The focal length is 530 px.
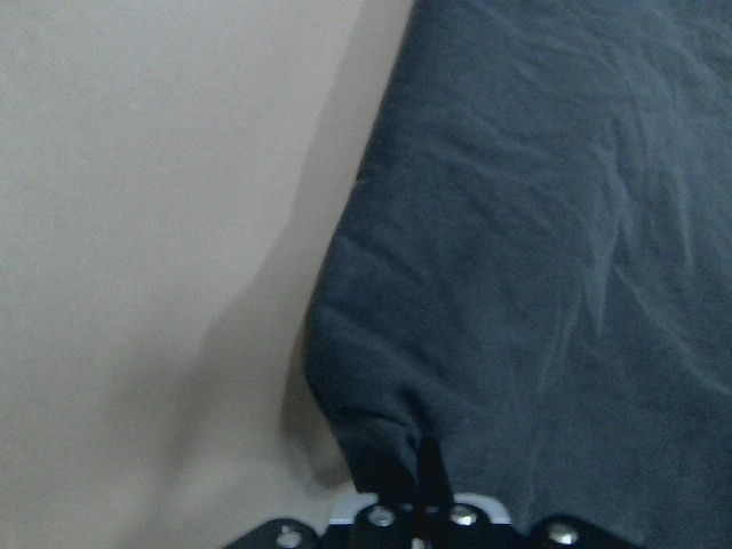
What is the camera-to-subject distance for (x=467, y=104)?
0.20 meters

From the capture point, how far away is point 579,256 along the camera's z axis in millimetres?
206

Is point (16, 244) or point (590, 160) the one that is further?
point (590, 160)

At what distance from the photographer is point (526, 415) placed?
0.19 m

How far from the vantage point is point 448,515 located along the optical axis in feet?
0.36

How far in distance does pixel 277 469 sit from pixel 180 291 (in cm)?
6.0

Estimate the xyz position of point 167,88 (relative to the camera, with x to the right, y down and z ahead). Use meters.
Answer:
(-0.055, -0.052, 0.147)

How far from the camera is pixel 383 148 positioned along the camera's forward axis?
180 millimetres

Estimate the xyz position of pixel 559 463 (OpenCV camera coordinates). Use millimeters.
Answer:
(69, 67, 191)

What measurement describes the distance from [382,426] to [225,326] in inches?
2.08

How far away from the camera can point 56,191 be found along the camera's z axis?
132 mm

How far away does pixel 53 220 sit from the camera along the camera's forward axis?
0.13m

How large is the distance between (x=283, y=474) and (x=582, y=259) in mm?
136

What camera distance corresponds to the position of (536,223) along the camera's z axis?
0.20 m

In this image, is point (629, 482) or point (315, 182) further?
point (629, 482)

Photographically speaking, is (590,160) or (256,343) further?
(590,160)

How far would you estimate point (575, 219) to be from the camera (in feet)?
0.69

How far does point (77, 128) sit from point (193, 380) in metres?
0.07

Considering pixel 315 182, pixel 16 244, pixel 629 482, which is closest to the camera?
pixel 16 244

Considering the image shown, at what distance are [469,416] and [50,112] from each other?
0.472 ft

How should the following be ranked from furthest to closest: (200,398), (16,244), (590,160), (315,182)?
(590,160), (315,182), (200,398), (16,244)

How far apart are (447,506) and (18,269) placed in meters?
0.11

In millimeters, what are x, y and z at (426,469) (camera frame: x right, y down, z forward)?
(14, 47, 130)
